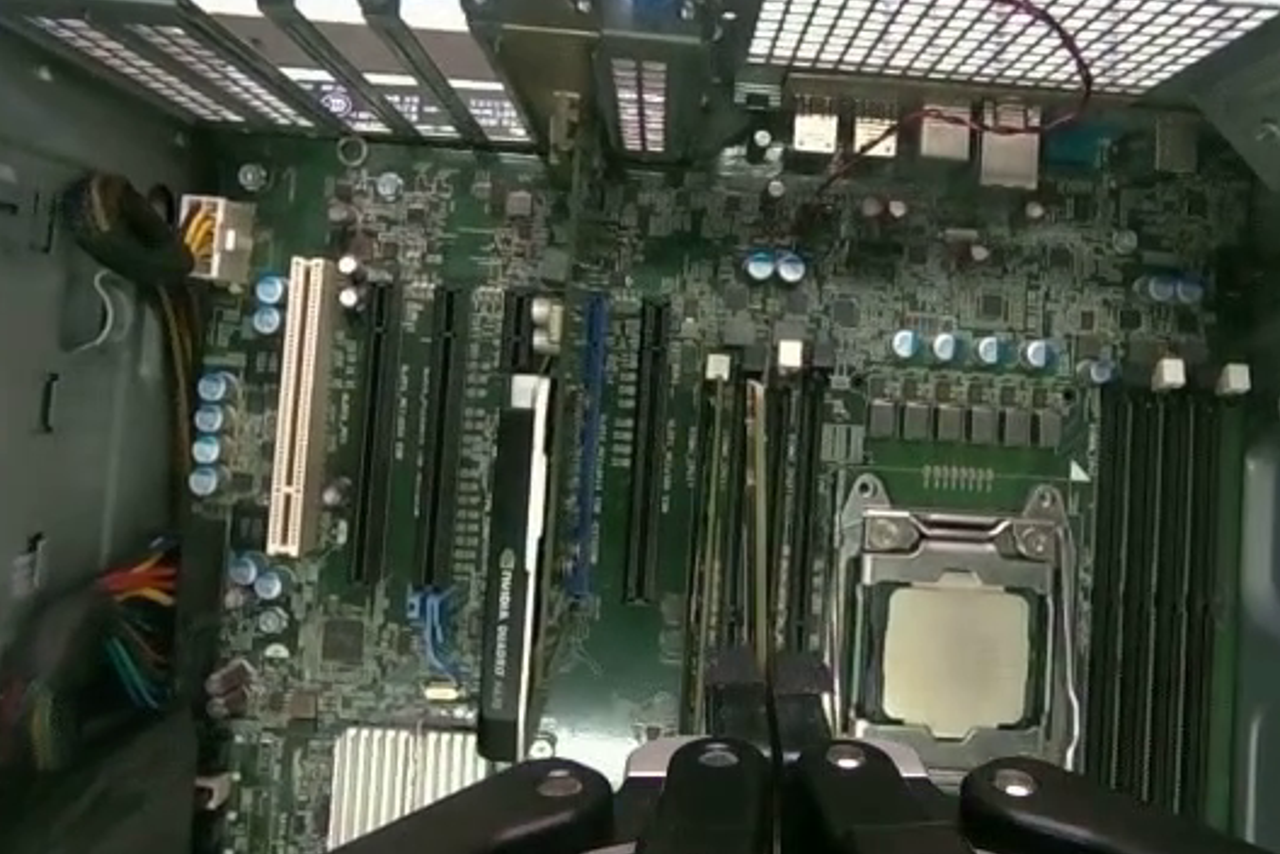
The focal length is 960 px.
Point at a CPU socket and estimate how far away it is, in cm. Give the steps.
Location: (961, 658)
Edges: (832, 625), (1070, 625)
Apparent span = 1070 − 832 = 238 px
Physical span ≈ 7.3 cm
Distance = focal length × physical span ÷ apparent span = 960 × 7.3 ÷ 238 = 29.4 cm
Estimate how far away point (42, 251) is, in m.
0.223
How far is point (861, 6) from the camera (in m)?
0.217
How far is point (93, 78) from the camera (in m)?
0.234
